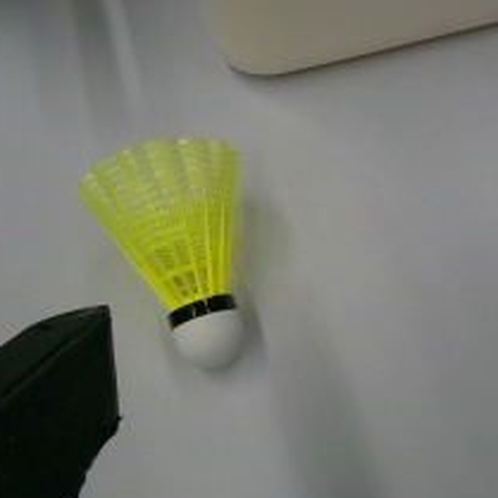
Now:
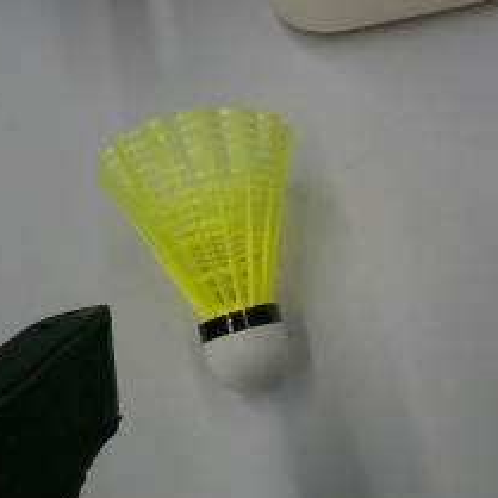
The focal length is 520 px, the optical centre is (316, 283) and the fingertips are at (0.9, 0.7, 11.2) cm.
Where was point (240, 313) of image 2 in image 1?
[202, 302]
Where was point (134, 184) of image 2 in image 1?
[111, 201]
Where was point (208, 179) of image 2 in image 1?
[171, 195]
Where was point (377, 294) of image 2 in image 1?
[317, 286]
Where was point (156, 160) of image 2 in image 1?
[128, 181]
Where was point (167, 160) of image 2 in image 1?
[138, 181]
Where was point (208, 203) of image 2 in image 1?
[172, 214]
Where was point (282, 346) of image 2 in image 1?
[239, 330]
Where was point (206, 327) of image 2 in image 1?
[173, 316]
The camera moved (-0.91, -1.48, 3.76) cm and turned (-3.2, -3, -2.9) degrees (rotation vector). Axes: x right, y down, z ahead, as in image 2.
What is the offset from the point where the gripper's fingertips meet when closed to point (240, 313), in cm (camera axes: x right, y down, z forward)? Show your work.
Match in image 1: (202, 302)
Lens distortion: small
With the camera's turn undone = (202, 302) rotated by (3.2, 3, 2.9) degrees = (230, 268)
Shift in y = 268 - 313 = -45 px
Pixels from centre = 268 - 283 = -15 px
Depth = (focal length * move down - pixels from centre * move ahead) / shift = (520 * (-1.48) - (-15) * 3.76) / (-45) = (-769.6 - (-56.4)) / (-45) = -713.2 / (-45) = 15.8 cm
Right of the camera = (x - centre x) * depth / focal length = (240 - 316) * 15.8 / 520 = -2.3 cm
Down from the camera = (y - centre y) * depth / focal length = (313 - 283) * 15.8 / 520 = 0.9 cm
Offset = (right, down, depth) - fingertips = (-2.3, 0.9, 15.8) - (0.9, 0.7, 11.2) = (-3.2, 0.2, 4.6) cm
Would the fingertips close on that exact spot? no
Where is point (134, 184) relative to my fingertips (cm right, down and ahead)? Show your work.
Match in image 1: (111, 201)
Lens distortion: small
With the camera's turn undone = (111, 201) rotated by (3.2, 3, 2.9) degrees = (145, 163)
Shift in y = 163 - 184 = -21 px
Pixels from centre = 163 - 283 = -120 px
Depth = (focal length * move down - pixels from centre * move ahead) / shift = (520 * (-1.48) - (-120) * 3.76) / (-21) = (-769.6 - (-451.2)) / (-21) = -318.4 / (-21) = 15.2 cm
Right of the camera = (x - centre x) * depth / focal length = (134 - 316) * 15.2 / 520 = -5.3 cm
Down from the camera = (y - centre y) * depth / focal length = (184 - 283) * 15.2 / 520 = -2.9 cm
Offset = (right, down, depth) - fingertips = (-5.3, -2.9, 15.2) - (0.9, 0.7, 11.2) = (-6.2, -3.6, 4.0) cm
Would the fingertips close on that exact spot? no
